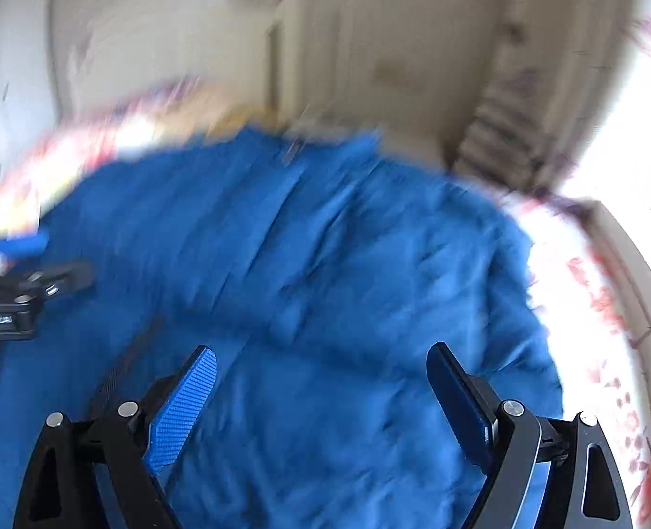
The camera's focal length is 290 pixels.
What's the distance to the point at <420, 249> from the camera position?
Somewhere near 15.6 centimetres.
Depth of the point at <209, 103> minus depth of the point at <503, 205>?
The gap is 49.4 centimetres.
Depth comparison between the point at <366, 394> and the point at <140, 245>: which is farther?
The point at <140, 245>.
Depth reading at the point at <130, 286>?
About 15.8 centimetres from the camera.
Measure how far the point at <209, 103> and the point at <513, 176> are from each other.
About 92.5 centimetres apart.
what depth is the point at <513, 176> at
It's roughly 57.2 centimetres from the lens.
